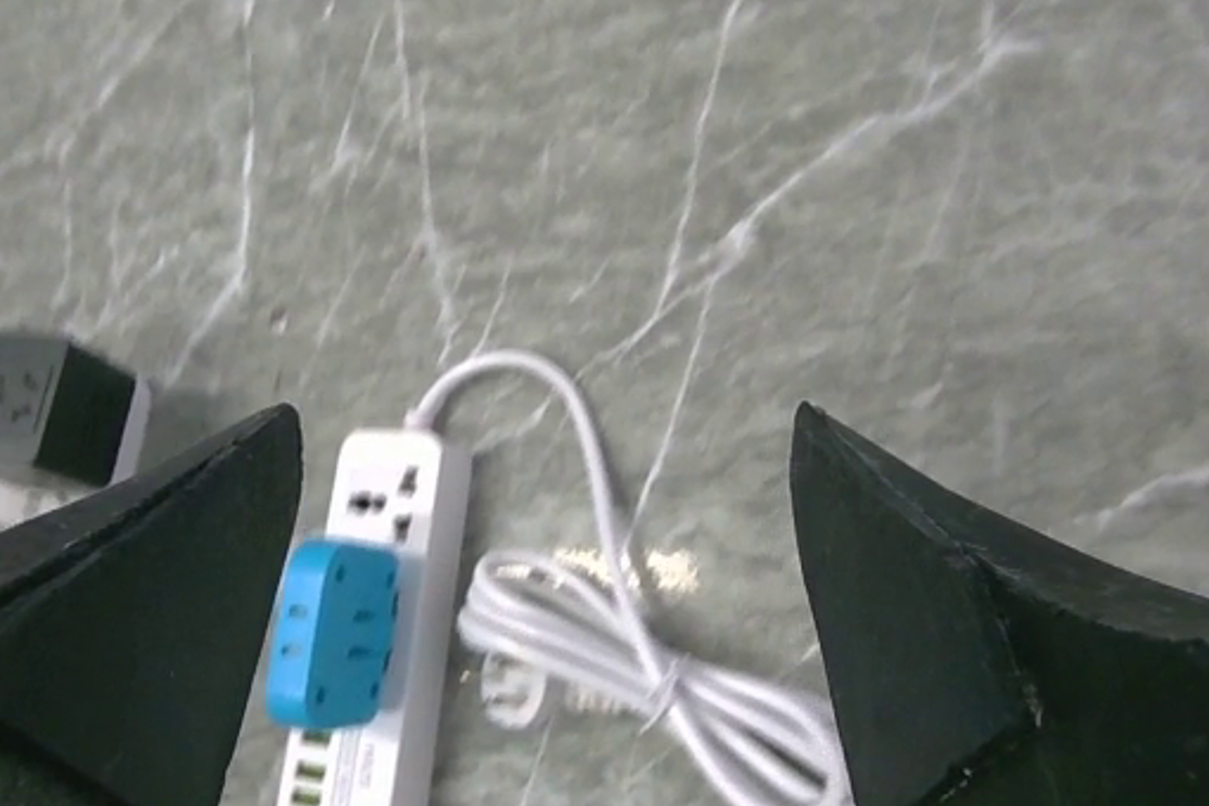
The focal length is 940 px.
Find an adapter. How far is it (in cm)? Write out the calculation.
Position in the image: (337, 634)
Opposite edges: (318, 734), (349, 539)
Apparent size = √((349 − 318)² + (734 − 539)²) = 197 px
Physical size ≈ 6.5 cm
Distance = focal length × physical size ÷ apparent size = 940 × 6.5 ÷ 197 = 31.0 cm
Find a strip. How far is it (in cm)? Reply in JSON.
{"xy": [347, 790], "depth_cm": 34.7}
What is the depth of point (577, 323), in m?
0.420
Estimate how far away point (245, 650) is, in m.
0.125
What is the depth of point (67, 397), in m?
0.401
